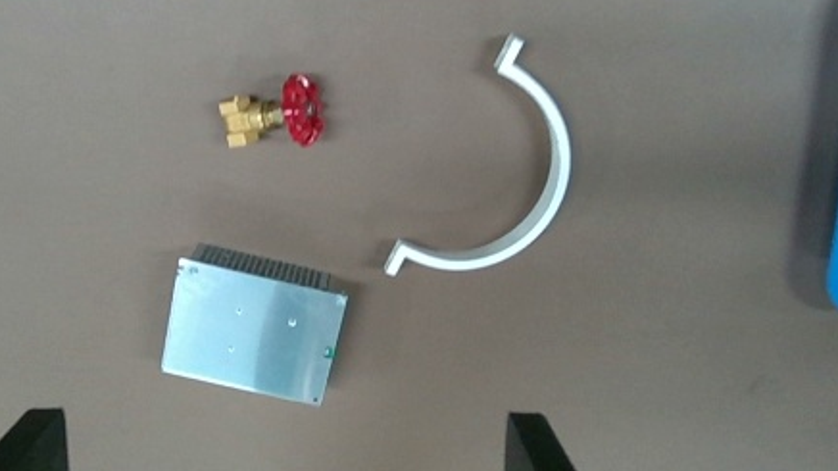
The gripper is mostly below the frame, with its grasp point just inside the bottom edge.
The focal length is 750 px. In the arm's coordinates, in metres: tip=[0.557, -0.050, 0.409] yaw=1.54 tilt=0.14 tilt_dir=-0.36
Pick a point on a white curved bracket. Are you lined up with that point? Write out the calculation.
White curved bracket: at (456, 260)
Where the gripper would land: (344, 132)
Gap right in the picture ~ 0.084 m
Gap up in the picture ~ -0.096 m
Picture right, in the arm's axes = (cos(yaw), sin(yaw)) = (cos(1.54), sin(1.54)) = (0.031, 1.000)
Picture up, in the arm's axes = (-sin(yaw), cos(yaw)) = (-1.000, 0.031)
Move = gap right * picture right + gap up * picture up = 0.084 * (0.031, 1.000) + (-0.096) * (-1.000, 0.031) = (0.099, 0.081) m
Target = tip + move = (0.557, -0.050) + (0.099, 0.081) = (0.656, 0.031) m
Length of the move = sqrt(0.099**2 + 0.081**2) = 0.128 m
Lined up (within 0.02 m)? 0.128 >= 0.02, so no
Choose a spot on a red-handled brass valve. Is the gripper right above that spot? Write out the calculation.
Red-handled brass valve: at (246, 116)
Where the gripper would land: (344, 132)
Gap right in the picture ~ -0.071 m
Gap up in the picture ~ 0.017 m
Picture right, in the arm's axes = (cos(yaw), sin(yaw)) = (cos(1.54), sin(1.54)) = (0.031, 1.000)
Picture up, in the arm's axes = (-sin(yaw), cos(yaw)) = (-1.000, 0.031)
Move = gap right * picture right + gap up * picture up = -0.071 * (0.031, 1.000) + 0.017 * (-1.000, 0.031) = (-0.019, -0.070) m
Target = tip + move = (0.557, -0.050) + (-0.019, -0.070) = (0.538, -0.120) m
Length of the move = sqrt((-0.019)**2 + (-0.070)**2) = 0.073 m
Lined up (within 0.02 m)? 0.073 >= 0.02, so no
